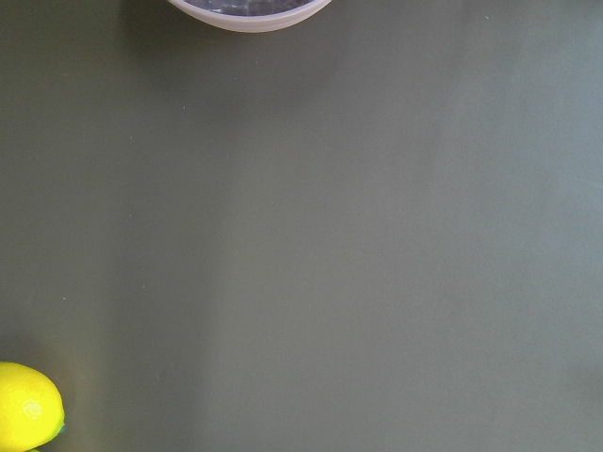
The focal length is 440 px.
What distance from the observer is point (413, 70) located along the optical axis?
1.305 feet

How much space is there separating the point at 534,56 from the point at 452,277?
0.219 metres

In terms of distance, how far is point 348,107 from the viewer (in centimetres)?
39.7

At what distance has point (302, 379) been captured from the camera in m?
0.408

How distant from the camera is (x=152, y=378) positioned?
1.314 ft

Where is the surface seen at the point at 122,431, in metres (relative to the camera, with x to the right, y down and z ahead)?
(-0.166, 0.192, 0.402)

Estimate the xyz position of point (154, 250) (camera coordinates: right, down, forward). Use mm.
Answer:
(-135, 23, 395)

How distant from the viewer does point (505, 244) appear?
41.0 centimetres

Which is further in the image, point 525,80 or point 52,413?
point 525,80

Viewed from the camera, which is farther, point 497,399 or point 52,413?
point 497,399

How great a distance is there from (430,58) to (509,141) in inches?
4.19

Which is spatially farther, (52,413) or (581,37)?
(581,37)

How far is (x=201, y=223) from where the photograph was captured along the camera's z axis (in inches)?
15.58

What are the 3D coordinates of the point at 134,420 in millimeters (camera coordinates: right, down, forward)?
(-156, 181, 402)

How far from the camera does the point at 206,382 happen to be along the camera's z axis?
1.323ft

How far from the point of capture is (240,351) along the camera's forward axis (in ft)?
1.323

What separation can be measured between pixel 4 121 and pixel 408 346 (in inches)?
16.44

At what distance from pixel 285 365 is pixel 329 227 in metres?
0.136

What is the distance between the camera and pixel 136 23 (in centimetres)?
38.4

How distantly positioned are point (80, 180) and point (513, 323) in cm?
42.2

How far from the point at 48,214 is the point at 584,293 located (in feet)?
1.652
